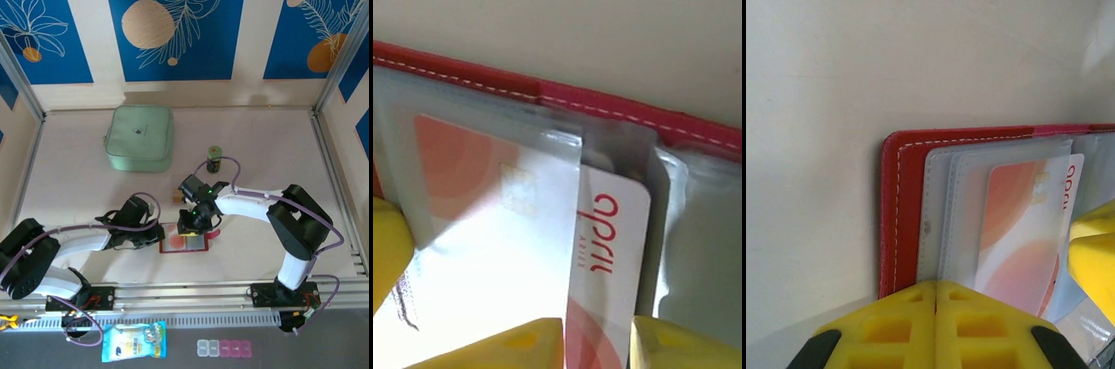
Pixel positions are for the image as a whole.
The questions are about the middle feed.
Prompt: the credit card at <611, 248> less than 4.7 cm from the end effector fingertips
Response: Yes

